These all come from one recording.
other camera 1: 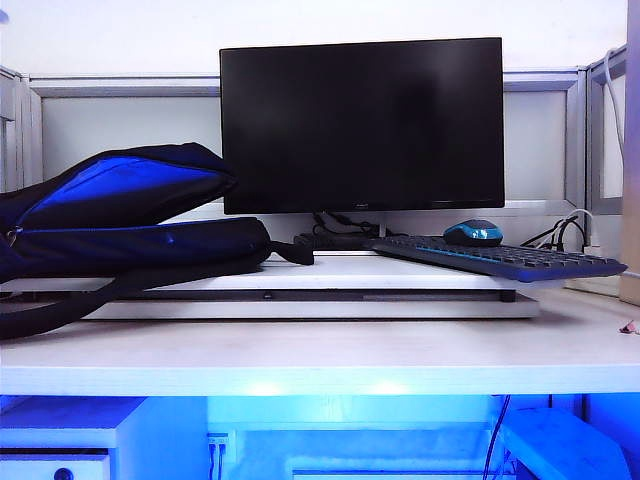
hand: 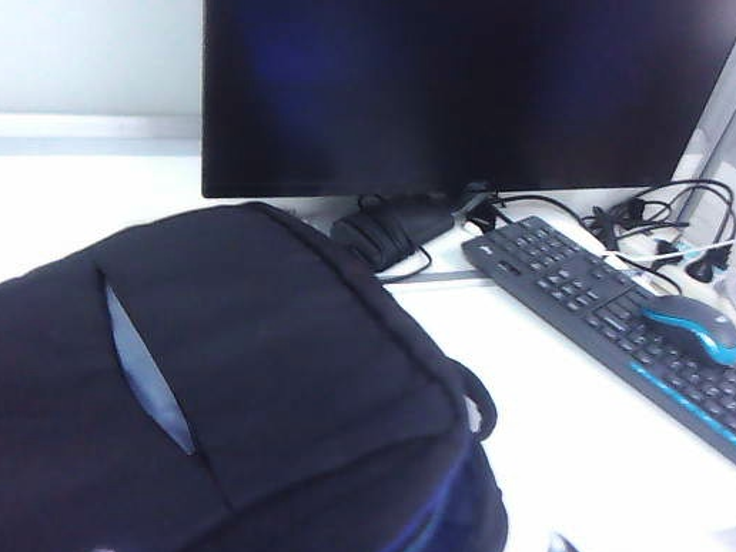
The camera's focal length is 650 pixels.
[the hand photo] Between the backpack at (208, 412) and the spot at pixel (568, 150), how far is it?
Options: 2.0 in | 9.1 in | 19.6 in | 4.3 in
19.6 in

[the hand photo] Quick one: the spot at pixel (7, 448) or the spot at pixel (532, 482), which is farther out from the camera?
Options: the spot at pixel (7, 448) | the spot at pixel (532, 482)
the spot at pixel (532, 482)

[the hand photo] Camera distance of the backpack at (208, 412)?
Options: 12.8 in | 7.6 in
12.8 in

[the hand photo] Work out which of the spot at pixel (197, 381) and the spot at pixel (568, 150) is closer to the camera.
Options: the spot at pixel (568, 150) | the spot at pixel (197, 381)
the spot at pixel (197, 381)

